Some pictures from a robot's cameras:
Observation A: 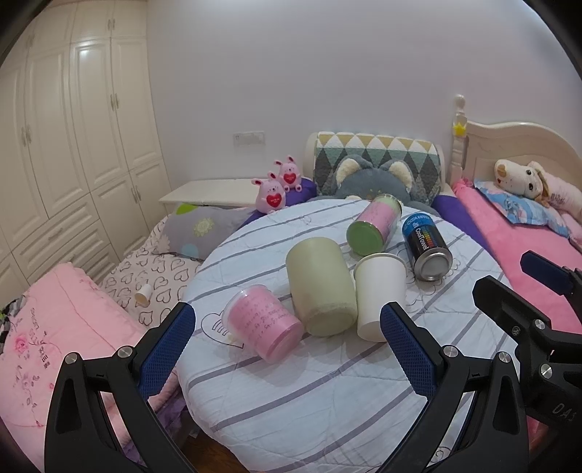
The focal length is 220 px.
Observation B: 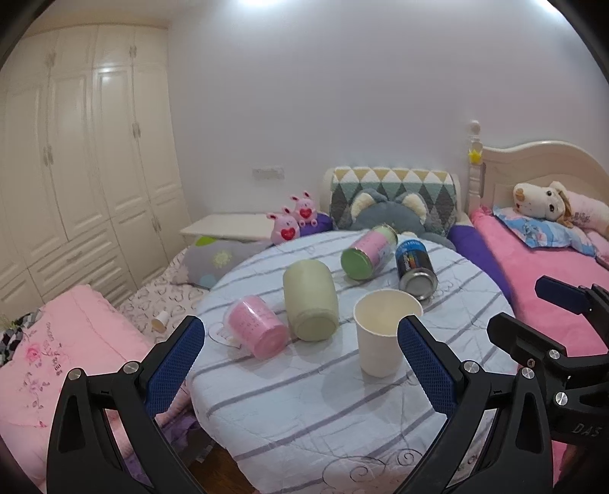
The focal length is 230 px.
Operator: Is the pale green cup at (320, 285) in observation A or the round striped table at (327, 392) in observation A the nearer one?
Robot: The round striped table.
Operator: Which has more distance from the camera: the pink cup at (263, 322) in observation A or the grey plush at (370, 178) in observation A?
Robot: The grey plush.
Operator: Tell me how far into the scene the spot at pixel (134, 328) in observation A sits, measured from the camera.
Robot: ~0.52 m.
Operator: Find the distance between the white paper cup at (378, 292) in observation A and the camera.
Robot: ~0.22 m.
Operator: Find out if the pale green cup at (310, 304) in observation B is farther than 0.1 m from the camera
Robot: Yes.
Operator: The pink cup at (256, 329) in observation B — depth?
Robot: ~0.26 m.
